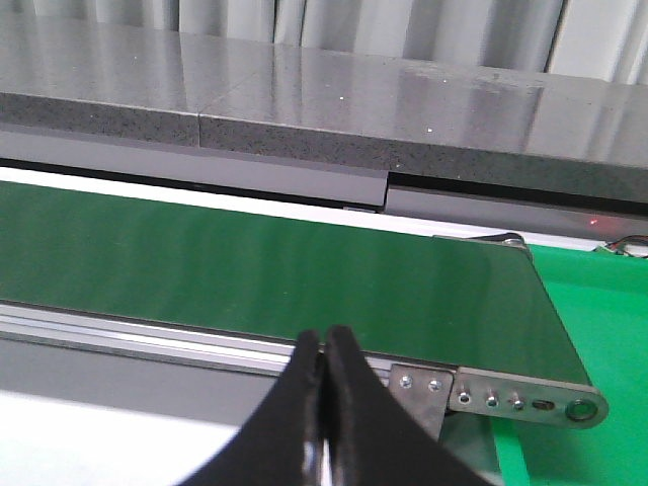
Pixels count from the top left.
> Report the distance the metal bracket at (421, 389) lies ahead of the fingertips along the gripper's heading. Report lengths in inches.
around 5.2 in
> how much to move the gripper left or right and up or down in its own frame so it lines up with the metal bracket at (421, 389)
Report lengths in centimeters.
5.2 cm right, then 10.8 cm down
